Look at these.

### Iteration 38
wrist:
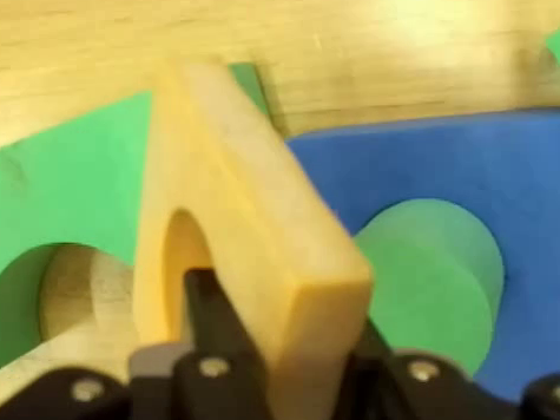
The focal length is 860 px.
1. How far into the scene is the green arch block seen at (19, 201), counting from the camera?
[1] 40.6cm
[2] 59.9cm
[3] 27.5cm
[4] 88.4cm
[3] 27.5cm
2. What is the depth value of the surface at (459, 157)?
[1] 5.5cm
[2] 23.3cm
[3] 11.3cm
[2] 23.3cm
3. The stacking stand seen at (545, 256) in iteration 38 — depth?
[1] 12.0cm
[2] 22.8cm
[2] 22.8cm

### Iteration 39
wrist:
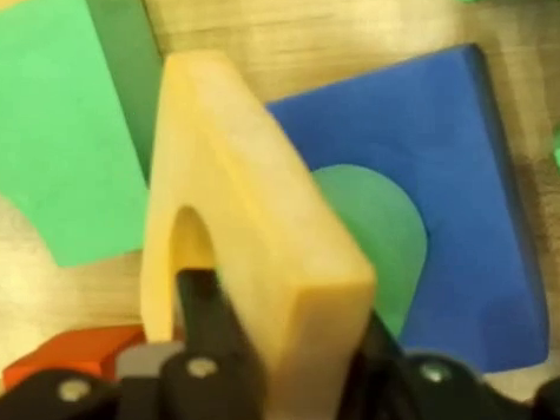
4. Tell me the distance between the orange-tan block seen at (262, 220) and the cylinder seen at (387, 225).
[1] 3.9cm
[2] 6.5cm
[2] 6.5cm
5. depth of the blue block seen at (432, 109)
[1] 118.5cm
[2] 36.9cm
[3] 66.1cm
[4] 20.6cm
[4] 20.6cm
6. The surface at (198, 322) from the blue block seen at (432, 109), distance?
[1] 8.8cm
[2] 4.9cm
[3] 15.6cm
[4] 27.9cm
[1] 8.8cm
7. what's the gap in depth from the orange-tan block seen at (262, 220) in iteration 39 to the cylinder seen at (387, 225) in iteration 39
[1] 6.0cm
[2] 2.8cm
[1] 6.0cm
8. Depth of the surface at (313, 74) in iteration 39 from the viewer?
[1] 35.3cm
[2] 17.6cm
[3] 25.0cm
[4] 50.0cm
[3] 25.0cm
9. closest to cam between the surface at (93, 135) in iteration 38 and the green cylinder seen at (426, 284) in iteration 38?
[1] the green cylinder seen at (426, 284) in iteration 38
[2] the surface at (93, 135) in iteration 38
[1] the green cylinder seen at (426, 284) in iteration 38
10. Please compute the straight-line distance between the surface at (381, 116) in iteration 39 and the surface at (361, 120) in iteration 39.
0.5cm
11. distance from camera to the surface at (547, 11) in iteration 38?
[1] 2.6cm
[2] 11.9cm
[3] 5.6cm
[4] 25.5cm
[4] 25.5cm
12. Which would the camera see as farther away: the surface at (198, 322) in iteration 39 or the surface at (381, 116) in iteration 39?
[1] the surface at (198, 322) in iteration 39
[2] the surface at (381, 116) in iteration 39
[2] the surface at (381, 116) in iteration 39
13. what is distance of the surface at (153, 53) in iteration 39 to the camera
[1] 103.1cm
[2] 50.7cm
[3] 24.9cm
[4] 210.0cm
[3] 24.9cm
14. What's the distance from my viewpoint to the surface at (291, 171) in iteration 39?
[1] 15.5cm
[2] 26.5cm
[1] 15.5cm
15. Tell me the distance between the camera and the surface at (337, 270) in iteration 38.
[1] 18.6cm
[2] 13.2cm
[2] 13.2cm
